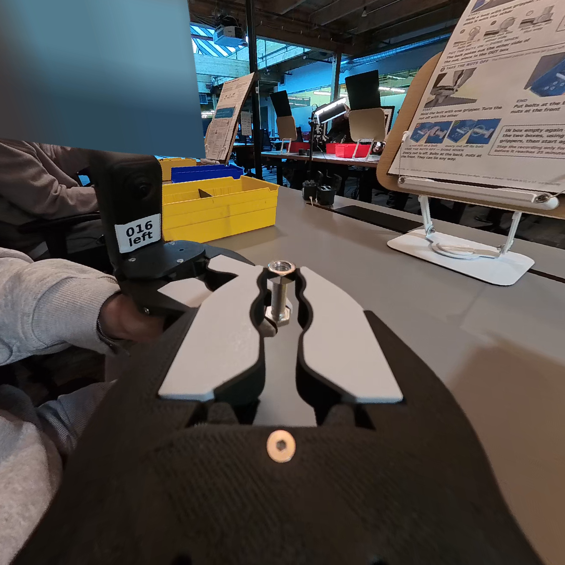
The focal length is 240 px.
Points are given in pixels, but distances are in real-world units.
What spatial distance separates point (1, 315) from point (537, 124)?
66.9cm

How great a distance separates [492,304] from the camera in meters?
0.35

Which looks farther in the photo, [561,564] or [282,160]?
[282,160]

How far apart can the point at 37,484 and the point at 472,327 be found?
17.95 inches

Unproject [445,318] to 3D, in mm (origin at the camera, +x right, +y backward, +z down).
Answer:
(222, -323, 50)

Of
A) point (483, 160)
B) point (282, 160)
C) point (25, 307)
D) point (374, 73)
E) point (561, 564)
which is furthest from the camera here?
point (282, 160)

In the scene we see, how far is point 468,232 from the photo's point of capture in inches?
23.07

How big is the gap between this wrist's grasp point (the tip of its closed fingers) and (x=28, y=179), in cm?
98.6

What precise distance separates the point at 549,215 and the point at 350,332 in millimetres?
417

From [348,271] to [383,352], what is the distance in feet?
1.22

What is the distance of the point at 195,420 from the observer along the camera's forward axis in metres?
0.06

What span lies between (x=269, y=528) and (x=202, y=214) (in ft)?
1.77

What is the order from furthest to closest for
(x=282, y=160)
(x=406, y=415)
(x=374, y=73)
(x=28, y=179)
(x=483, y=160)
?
(x=282, y=160)
(x=374, y=73)
(x=28, y=179)
(x=483, y=160)
(x=406, y=415)

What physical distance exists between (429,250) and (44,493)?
0.62 m

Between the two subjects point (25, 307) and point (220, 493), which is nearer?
point (220, 493)

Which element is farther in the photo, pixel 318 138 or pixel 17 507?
pixel 318 138

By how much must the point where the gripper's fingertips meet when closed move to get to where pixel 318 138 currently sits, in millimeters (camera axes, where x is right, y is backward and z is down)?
(405, -2535, -1622)

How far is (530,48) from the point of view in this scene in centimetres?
33.0

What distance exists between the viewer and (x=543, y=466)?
0.593 ft

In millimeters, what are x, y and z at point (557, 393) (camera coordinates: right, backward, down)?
(267, -230, 108)

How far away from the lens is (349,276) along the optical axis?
1.379 feet

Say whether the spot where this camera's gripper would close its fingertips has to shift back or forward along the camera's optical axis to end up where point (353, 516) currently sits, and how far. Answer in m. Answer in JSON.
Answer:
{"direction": "back", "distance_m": 0.104}

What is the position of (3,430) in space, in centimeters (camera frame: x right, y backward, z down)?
(-24.0, -20.4, 12.7)

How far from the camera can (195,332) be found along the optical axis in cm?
8.3

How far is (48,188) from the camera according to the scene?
2.450ft

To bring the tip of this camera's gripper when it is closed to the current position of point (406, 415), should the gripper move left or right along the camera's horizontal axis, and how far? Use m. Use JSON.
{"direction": "right", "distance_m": 0.032}

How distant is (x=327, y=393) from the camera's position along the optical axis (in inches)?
2.70
